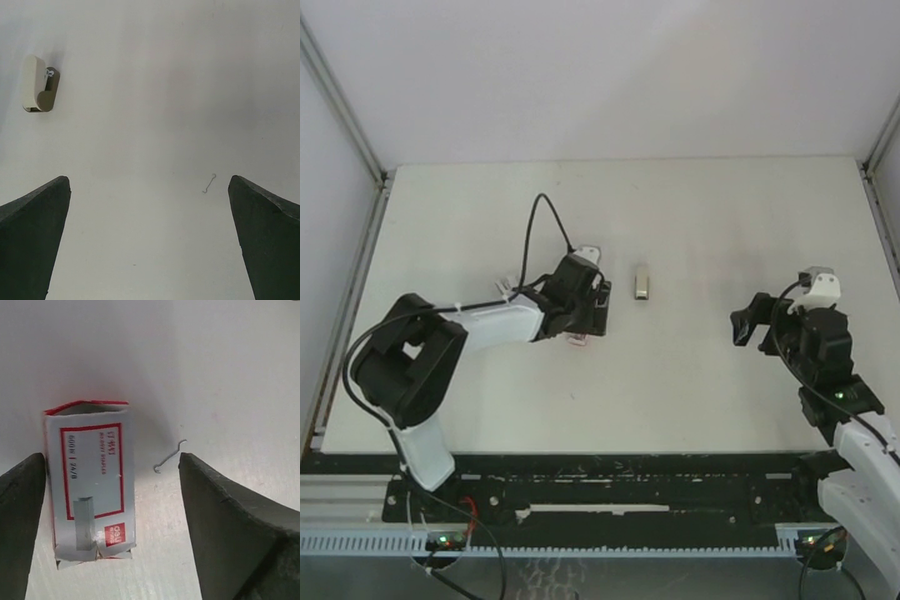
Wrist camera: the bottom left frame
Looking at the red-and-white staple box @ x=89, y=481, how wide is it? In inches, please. ~1.4 inches
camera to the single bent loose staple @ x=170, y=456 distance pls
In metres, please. ~0.158 metres
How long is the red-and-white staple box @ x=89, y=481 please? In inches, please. ~2.8 inches
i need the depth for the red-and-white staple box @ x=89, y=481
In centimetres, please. ~13.7 centimetres
